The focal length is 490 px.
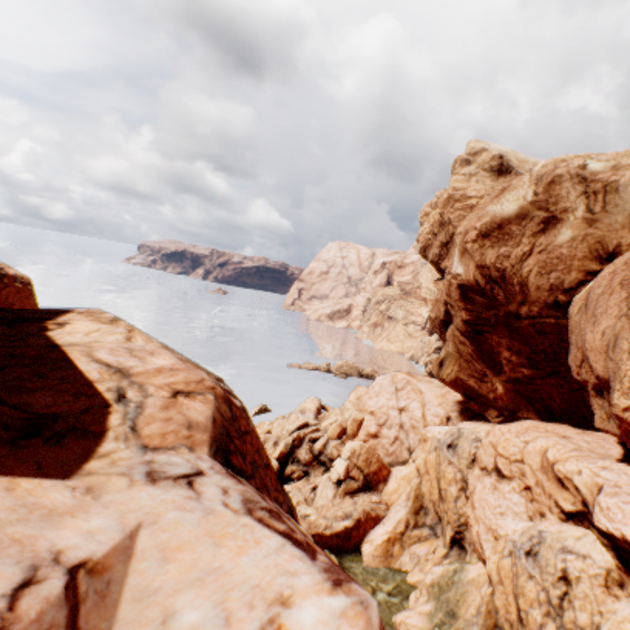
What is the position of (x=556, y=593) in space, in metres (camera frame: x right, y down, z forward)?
(9.56, 10.99, 18.70)

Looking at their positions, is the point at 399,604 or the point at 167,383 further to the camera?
the point at 399,604

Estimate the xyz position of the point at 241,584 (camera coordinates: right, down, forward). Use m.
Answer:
(-1.21, 4.65, 8.70)

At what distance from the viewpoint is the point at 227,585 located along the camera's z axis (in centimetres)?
863

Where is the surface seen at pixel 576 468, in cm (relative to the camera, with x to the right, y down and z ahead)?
(1096, 642, 1968)

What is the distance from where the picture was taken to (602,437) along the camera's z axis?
2395 cm

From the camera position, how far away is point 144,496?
32.6 feet

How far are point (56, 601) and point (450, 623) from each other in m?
21.6

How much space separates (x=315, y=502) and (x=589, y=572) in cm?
2091

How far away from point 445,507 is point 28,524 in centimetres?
2707

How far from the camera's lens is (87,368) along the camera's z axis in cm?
1320

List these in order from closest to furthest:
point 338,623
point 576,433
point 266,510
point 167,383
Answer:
point 338,623 → point 266,510 → point 167,383 → point 576,433

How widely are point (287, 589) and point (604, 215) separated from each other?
20787 millimetres

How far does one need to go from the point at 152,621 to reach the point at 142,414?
5117 millimetres

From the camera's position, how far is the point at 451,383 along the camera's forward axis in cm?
3246

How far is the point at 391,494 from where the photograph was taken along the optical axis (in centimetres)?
3529

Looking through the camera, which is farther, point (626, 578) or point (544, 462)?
point (544, 462)

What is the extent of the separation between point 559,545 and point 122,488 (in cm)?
1768

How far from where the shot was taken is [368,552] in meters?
31.6

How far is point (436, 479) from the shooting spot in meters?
31.8

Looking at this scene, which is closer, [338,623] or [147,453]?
[338,623]

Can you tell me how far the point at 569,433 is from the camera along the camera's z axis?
23.9 metres

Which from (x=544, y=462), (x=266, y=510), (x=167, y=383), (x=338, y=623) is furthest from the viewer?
(x=544, y=462)
